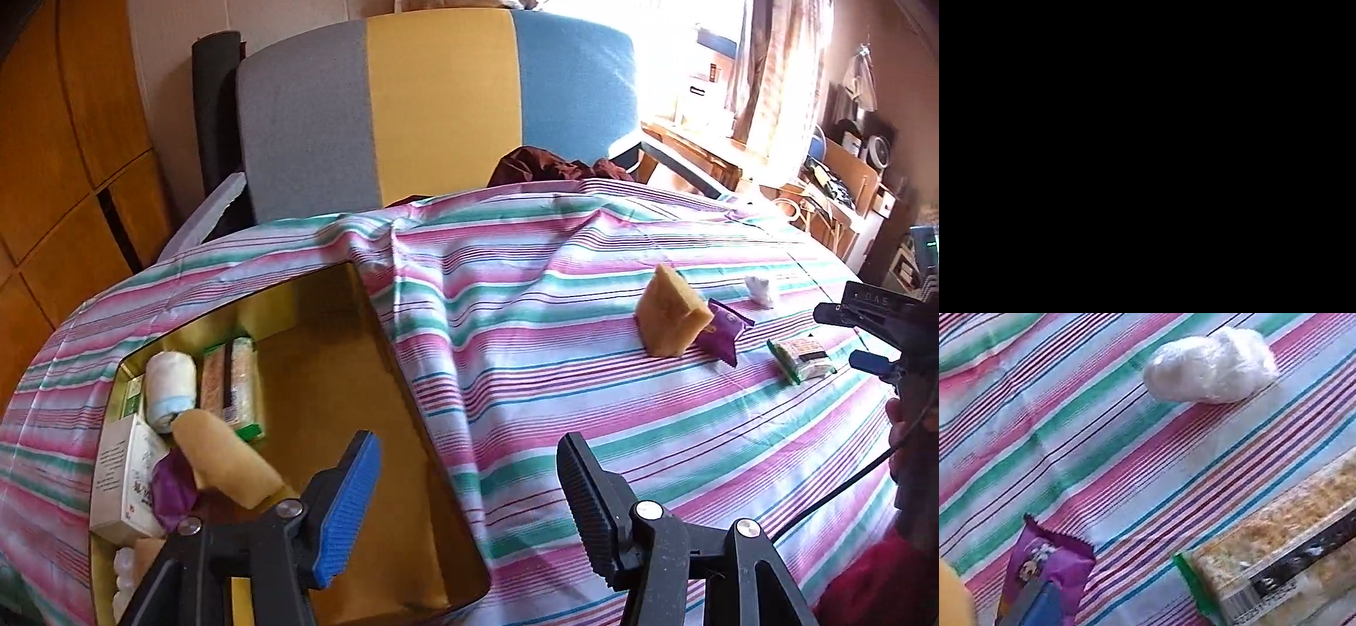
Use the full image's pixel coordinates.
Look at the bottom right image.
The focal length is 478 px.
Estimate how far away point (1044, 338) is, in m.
0.341
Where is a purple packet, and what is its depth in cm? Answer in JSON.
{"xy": [1069, 565], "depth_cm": 19.5}
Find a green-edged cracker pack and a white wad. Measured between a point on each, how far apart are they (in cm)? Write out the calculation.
Green-edged cracker pack: at (1323, 539), depth ≈ 17.2 cm
White wad: at (1210, 368), depth ≈ 22.7 cm
Gap across the image ≈ 8.4 cm
Depth gap = 22.7 - 17.2 = 5.5 cm
Distance = √(gap across the image² + depth gap²) = √(8.4² + 5.5²) = 10.0 cm
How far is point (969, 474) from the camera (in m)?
0.291
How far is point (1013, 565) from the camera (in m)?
0.202
